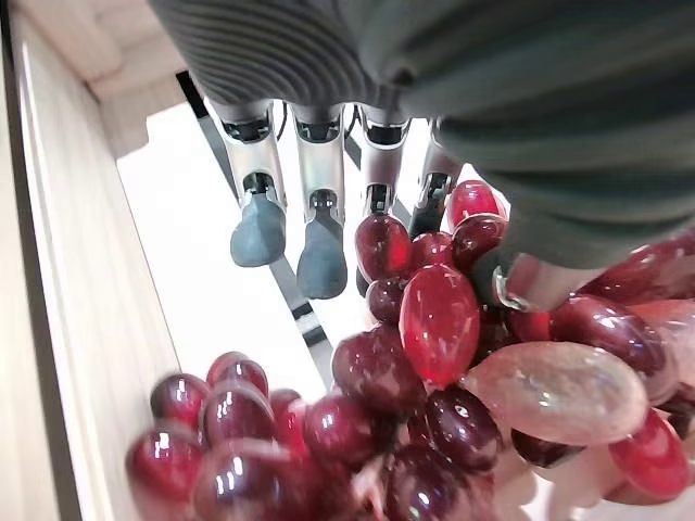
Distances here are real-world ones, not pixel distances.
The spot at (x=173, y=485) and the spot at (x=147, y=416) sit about 1.4 in from each other.
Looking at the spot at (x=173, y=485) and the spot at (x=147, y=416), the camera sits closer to the spot at (x=173, y=485).
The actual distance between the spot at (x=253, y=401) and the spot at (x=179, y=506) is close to 1.4 in.
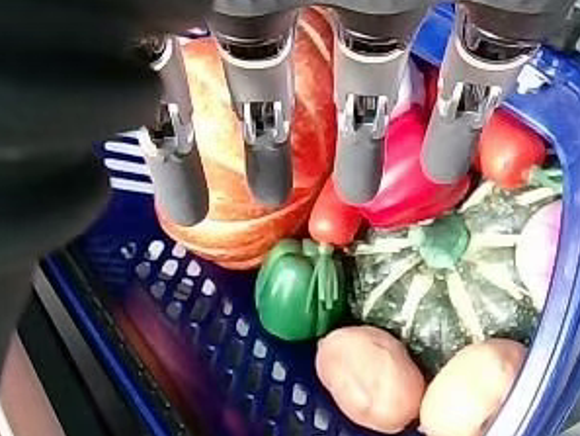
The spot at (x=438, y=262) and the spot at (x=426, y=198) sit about 2.1 in from each other.
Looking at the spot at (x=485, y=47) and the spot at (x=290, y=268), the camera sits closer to the spot at (x=485, y=47).
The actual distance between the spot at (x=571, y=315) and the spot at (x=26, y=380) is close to 13.0 in.
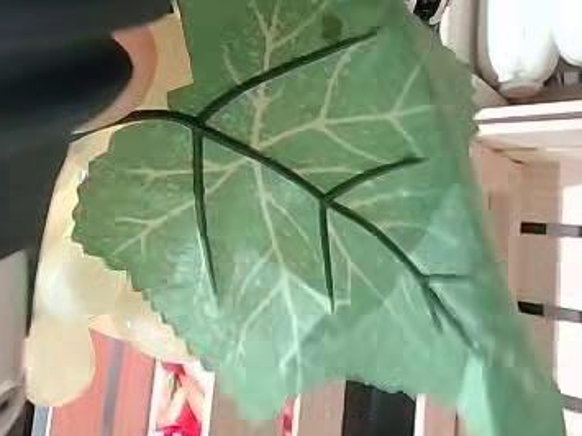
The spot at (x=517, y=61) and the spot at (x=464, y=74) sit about 12.9 in from each other.
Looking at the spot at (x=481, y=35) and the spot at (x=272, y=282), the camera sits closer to the spot at (x=272, y=282).
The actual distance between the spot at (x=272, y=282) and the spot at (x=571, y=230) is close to 16.5 in.
